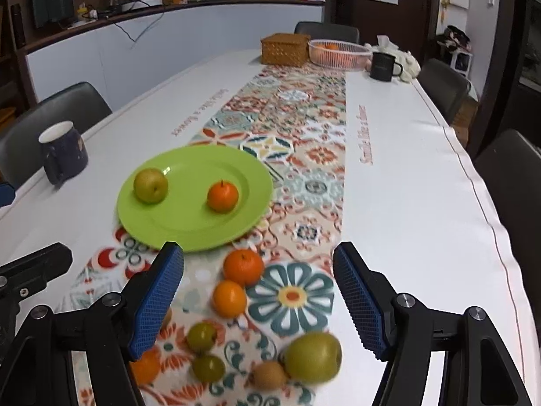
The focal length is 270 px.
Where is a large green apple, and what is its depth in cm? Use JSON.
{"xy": [312, 357], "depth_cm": 16.7}
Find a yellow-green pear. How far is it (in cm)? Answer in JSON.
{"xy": [150, 186], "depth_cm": 33.9}
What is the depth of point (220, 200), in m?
0.33
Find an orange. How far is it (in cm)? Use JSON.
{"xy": [223, 196], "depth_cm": 33.4}
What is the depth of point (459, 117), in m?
1.62
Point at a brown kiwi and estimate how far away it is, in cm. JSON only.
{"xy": [268, 375], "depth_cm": 17.3}
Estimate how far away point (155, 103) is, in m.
0.69
